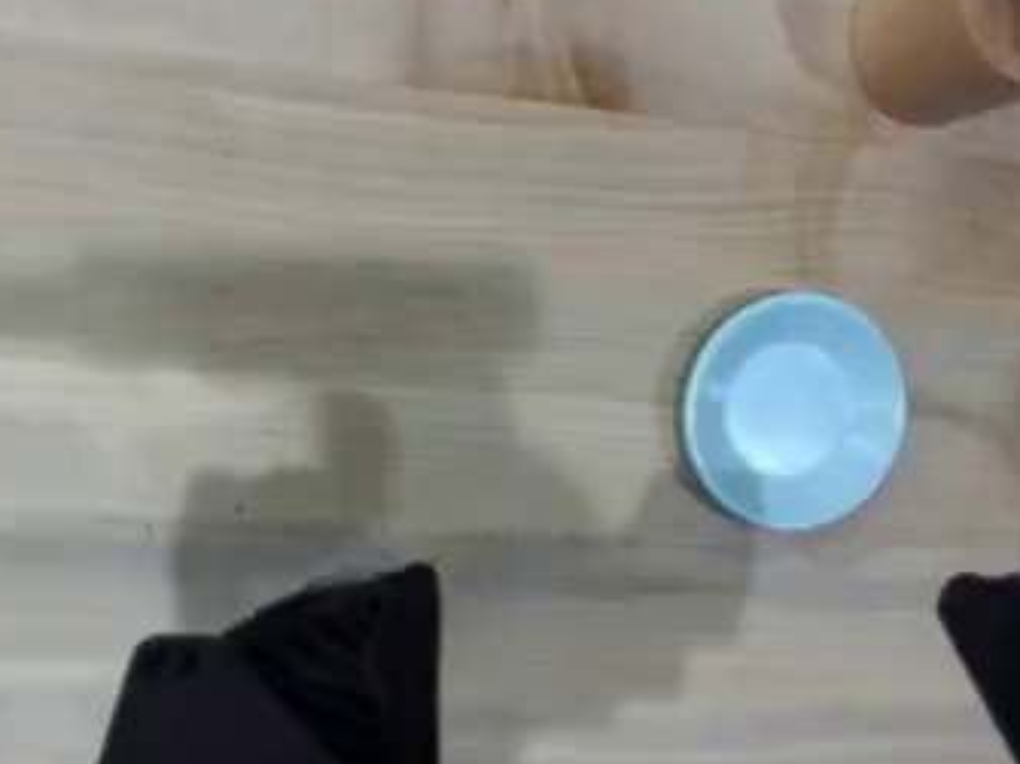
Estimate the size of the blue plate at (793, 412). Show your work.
True size ≈ 7.9 cm
Edge pixels: (790, 293), (790, 531)
Size in the image = 531 - 293 = 238 px
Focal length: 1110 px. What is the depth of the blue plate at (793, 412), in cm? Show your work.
Depth = focal length · true size / size in the image = 1110 · 7.9 / 238 = 36.8 cm
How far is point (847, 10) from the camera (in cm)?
36.4
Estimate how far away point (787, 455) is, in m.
0.378
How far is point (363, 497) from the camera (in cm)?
35.7
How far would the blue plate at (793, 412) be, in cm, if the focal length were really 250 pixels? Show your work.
Depth = focal length · true size / size in the image = 250 · 7.9 / 238 = 8.3 cm
